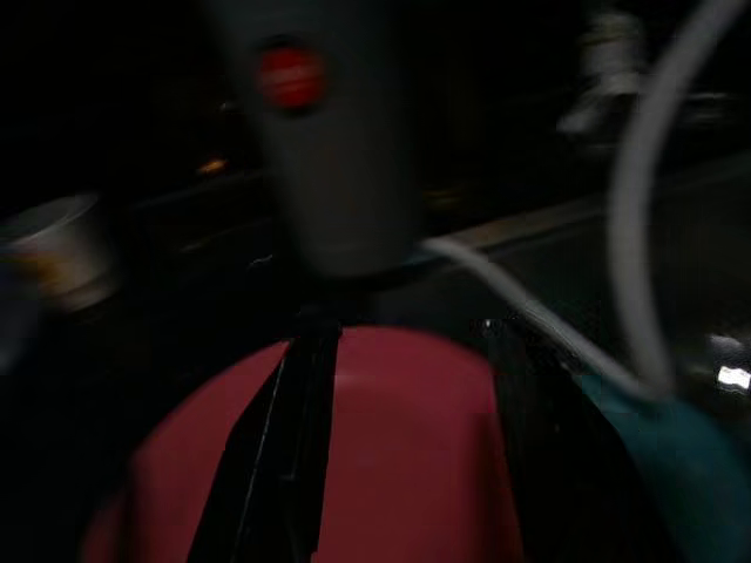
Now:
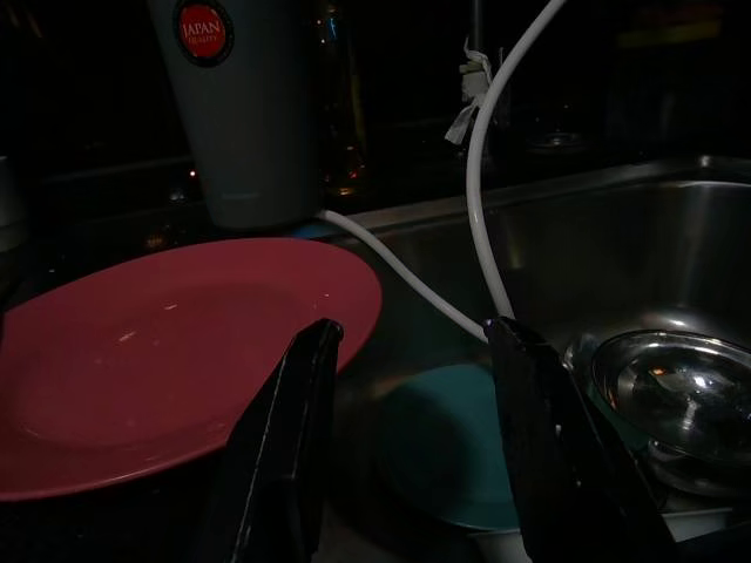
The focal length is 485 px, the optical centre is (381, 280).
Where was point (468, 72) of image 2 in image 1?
[597, 42]
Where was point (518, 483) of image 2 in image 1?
on the gripper
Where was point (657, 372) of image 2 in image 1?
out of view
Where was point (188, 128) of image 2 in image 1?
[281, 172]
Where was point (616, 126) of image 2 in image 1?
out of view
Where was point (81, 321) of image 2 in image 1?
[218, 442]
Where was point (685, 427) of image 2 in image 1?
out of view
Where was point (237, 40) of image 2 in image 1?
[335, 82]
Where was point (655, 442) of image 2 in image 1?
out of view
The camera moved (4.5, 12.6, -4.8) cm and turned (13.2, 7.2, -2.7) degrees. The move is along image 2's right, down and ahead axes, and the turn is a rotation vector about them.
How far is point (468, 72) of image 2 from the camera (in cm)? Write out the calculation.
Match in image 1: (597, 42)
Lens distortion: small
Corrected for the turn = (597, 42) rotated by (-13.2, -7.2, 2.7) degrees = (521, 183)
Shift in y = 183 - 72 = 111 px
Pixels from centre = 183 - 280 = -97 px
Depth = (focal length × move down - pixels from centre × move ahead) / shift = (485 × 12.6 - (-97) × (-4.8)) / 111 = (6111 - 465.6) / 111 = 5645.4 / 111 = 50.9 cm
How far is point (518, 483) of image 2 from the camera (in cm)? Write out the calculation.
Match in image 1: it moves with the camera, so can't triangulate
Estimated depth ≈ 8.8 cm
